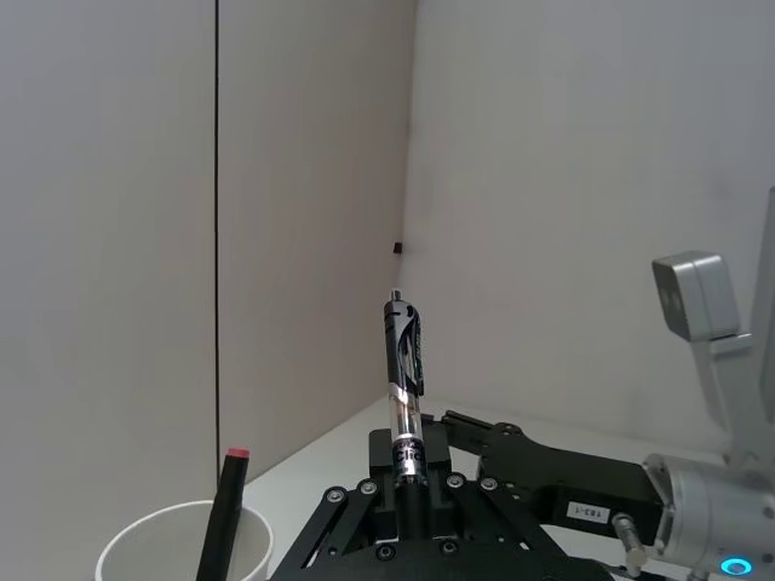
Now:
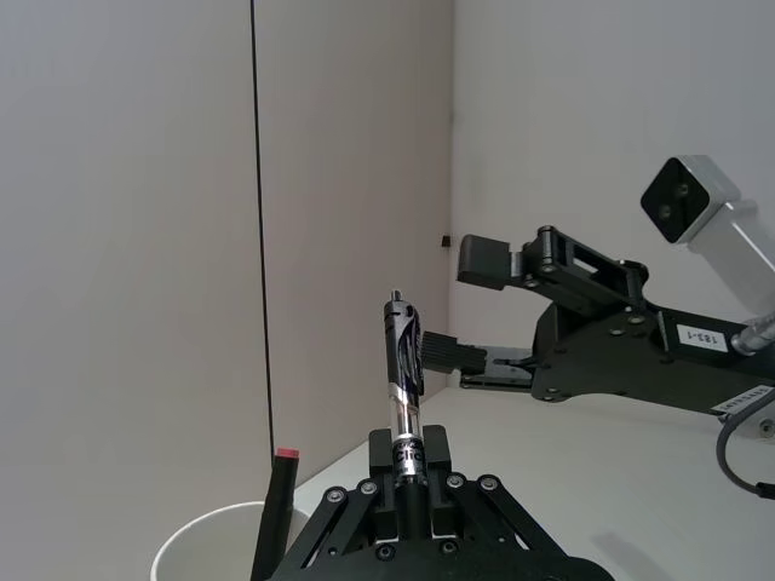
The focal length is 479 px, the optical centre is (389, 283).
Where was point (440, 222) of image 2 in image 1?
[392, 228]
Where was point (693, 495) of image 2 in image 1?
hidden
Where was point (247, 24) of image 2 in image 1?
[212, 25]
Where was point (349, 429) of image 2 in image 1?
[296, 429]
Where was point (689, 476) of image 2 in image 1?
hidden
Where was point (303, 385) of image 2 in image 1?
[252, 385]
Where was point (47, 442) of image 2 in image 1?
out of view
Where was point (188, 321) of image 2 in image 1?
[138, 319]
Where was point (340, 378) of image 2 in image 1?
[290, 379]
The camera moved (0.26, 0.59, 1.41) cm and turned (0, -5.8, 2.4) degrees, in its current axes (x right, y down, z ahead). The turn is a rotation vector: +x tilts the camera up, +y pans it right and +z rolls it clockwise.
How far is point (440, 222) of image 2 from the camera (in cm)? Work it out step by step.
In image 1: (392, 228)
Lens distortion: small
Corrected for the turn = (392, 228) rotated by (0, 5.8, -2.4) degrees = (438, 227)
Disparity in y = 227 - 222 = 5 px, too small to triangulate
Depth by eye ≈ 74.2 cm
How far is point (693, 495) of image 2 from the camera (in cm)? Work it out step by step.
In image 1: hidden, so can't triangulate
Depth by eye ≈ 51.5 cm
